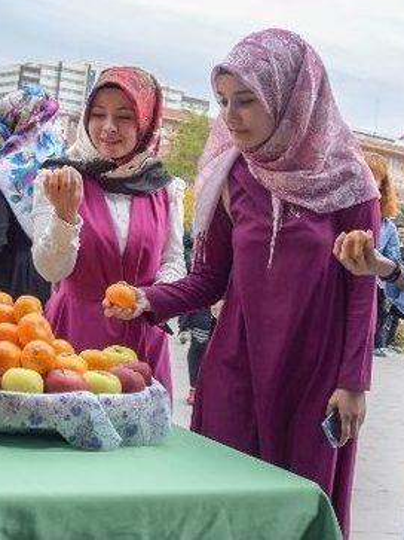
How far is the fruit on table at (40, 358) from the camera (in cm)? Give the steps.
Endpoints: (43, 340), (43, 376)
True size ≈ 7.8 cm
Apparent size = 376 - 340 = 36 px
Focal length ≈ 1030 px
Depth = focal length × true size / apparent size = 1030 × 7.8 / 36 = 223.2 cm
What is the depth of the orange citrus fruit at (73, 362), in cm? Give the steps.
Endpoints: (55, 360), (88, 368)
True size ≈ 7.6 cm
Apparent size = √((88 - 55)² + (368 - 360)²) = 34 px
Depth = focal length × true size / apparent size = 1030 × 7.6 / 34 = 230.2 cm
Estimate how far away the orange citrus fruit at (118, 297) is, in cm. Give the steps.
Endpoints: (104, 296), (137, 296)
True size ≈ 9.5 cm
Apparent size = 137 - 104 = 33 px
Depth = focal length × true size / apparent size = 1030 × 9.5 / 33 = 296.5 cm
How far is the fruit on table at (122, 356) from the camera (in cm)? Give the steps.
Endpoints: (108, 358), (136, 354)
True size ≈ 6.9 cm
Apparent size = √((136 - 108)² + (358 - 354)²) = 28 px
Depth = focal length × true size / apparent size = 1030 × 6.9 / 28 = 253.8 cm
